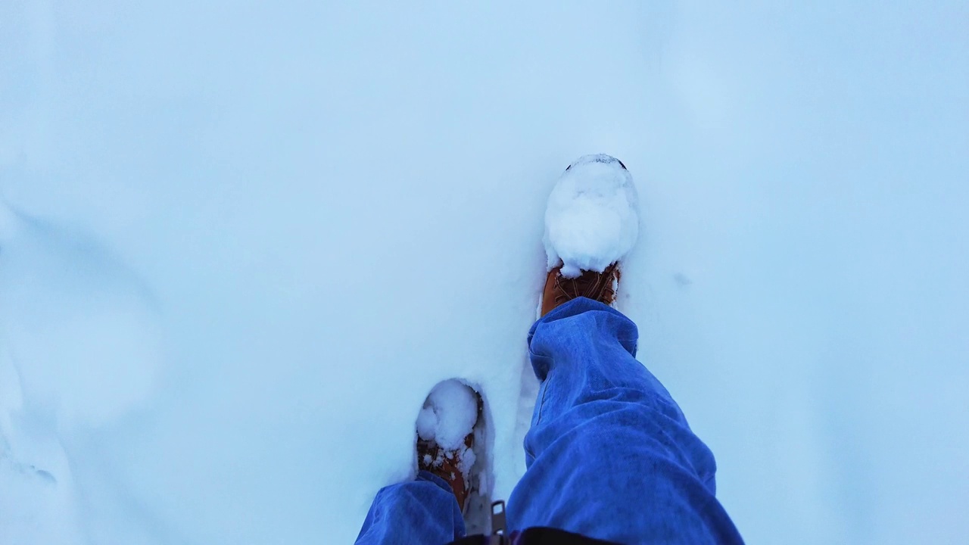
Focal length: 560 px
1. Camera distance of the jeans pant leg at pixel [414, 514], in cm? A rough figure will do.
68
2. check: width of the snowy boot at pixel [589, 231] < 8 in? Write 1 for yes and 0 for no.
1
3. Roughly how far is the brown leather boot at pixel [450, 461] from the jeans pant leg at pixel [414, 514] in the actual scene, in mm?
123
